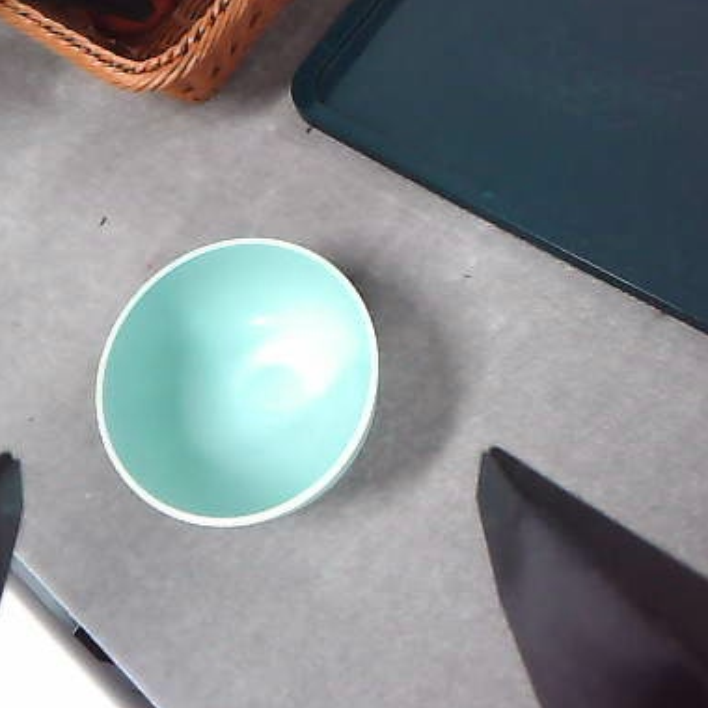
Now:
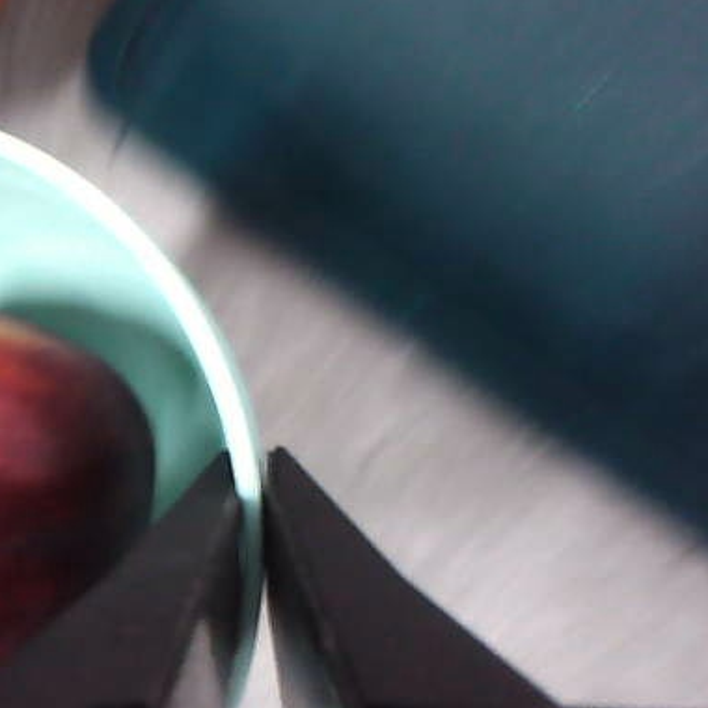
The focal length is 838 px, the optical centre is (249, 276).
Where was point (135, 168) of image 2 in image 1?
[316, 142]
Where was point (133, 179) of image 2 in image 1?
[314, 148]
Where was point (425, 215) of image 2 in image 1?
[489, 157]
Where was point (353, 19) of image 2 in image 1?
[447, 61]
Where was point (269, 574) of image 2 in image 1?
on the gripper
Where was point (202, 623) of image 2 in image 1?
on the gripper
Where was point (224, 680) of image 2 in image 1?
on the gripper
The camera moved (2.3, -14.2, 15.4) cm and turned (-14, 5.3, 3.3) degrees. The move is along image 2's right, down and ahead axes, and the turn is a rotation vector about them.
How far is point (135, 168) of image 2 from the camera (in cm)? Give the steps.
Same point in image 1: (316, 142)
Lens distortion: small
With the camera's turn undone = (316, 142) rotated by (14, -5.3, -3.3) degrees = (225, -82)
Shift in y = -82 - 168 = -250 px
Pixels from centre = -82 - 276 = -358 px
Depth = (focal length * move down - pixels from centre * move ahead) / shift = (838 * (-14.2) - (-358) * 15.4) / (-250) = (-11899.6 - (-5513.2)) / (-250) = -6386.4 / (-250) = 25.5 cm
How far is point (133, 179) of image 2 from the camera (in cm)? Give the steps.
Same point in image 1: (314, 148)
Lens distortion: small
With the camera's turn undone = (314, 148) rotated by (14, -5.3, -3.3) degrees = (224, -75)
Shift in y = -75 - 179 = -254 px
Pixels from centre = -75 - 276 = -351 px
Depth = (focal length * move down - pixels from centre * move ahead) / shift = (838 * (-14.2) - (-351) * 15.4) / (-254) = (-11899.6 - (-5405.4)) / (-254) = -6494.2 / (-254) = 25.6 cm
